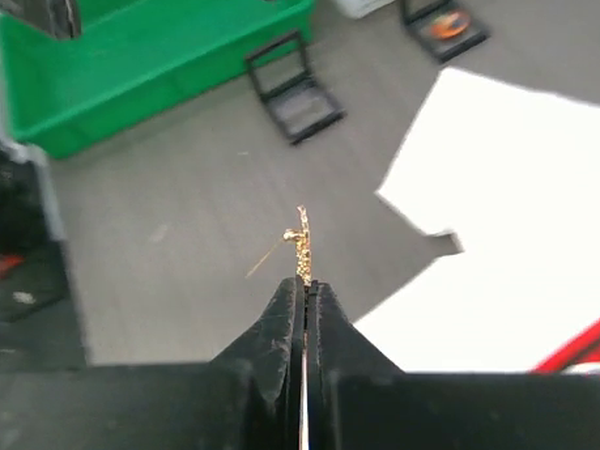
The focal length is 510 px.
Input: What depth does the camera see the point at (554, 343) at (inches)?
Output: 15.9
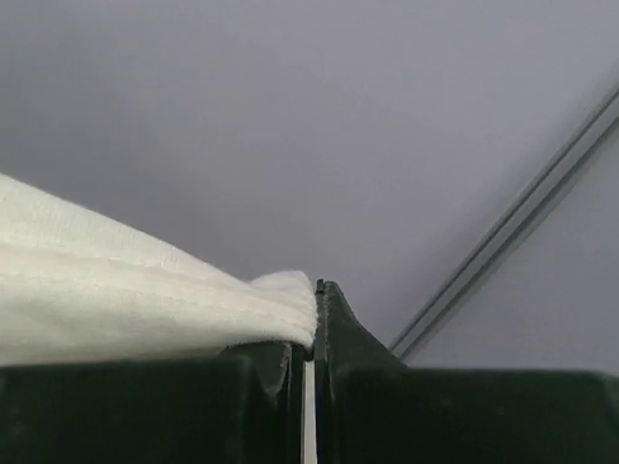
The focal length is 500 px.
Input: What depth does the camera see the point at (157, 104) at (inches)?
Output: 23.4
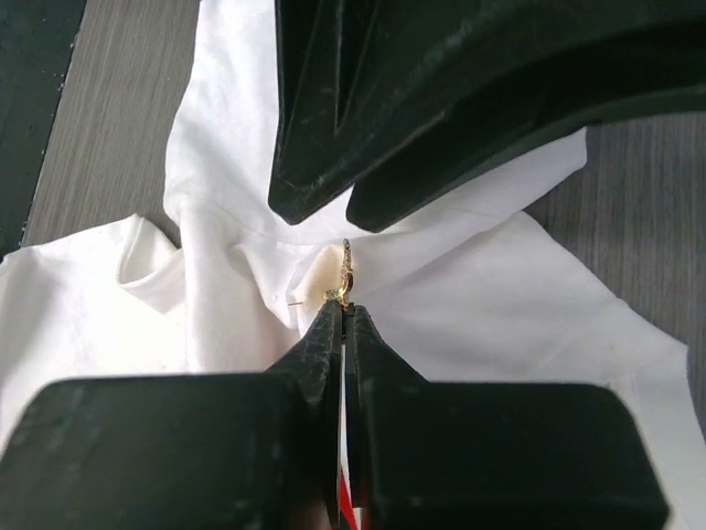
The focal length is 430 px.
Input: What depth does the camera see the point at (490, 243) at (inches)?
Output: 7.9
